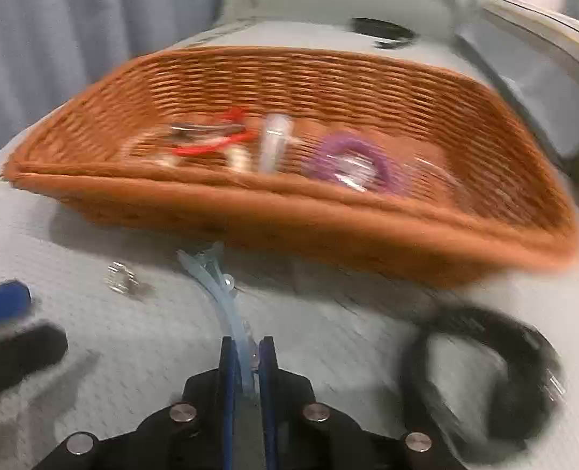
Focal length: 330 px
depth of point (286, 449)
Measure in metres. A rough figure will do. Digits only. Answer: 0.07
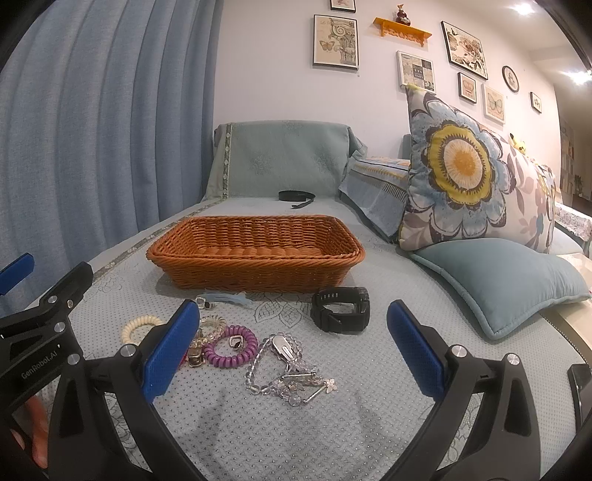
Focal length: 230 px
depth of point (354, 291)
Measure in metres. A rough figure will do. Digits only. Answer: 0.27
